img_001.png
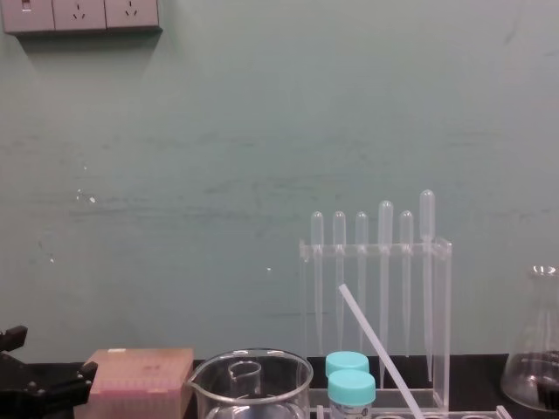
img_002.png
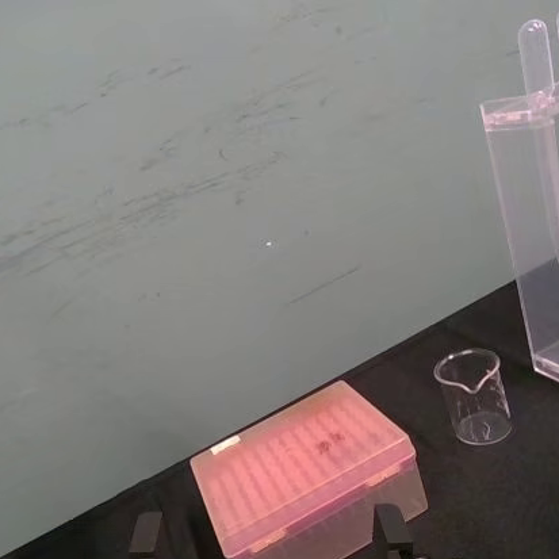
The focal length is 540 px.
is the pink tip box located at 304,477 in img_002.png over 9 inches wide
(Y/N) N.
